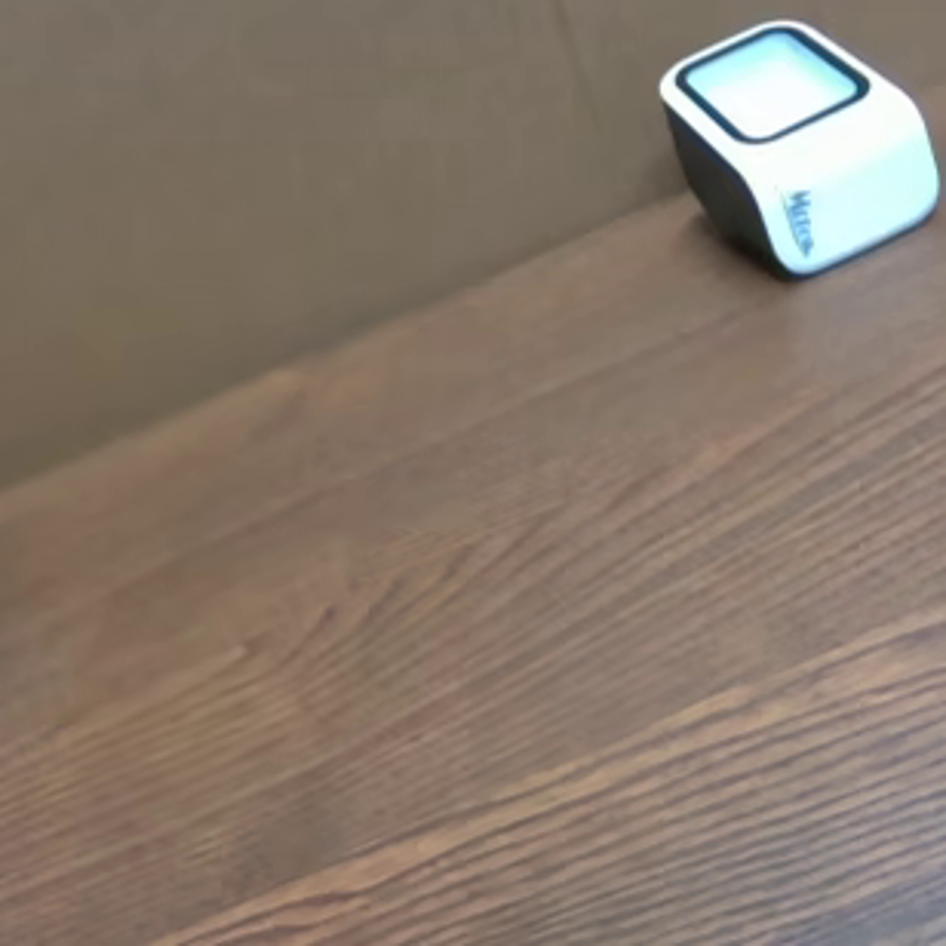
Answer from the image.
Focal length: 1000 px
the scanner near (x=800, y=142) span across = 11.0 centimeters
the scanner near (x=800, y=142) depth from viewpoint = 46.6 centimeters
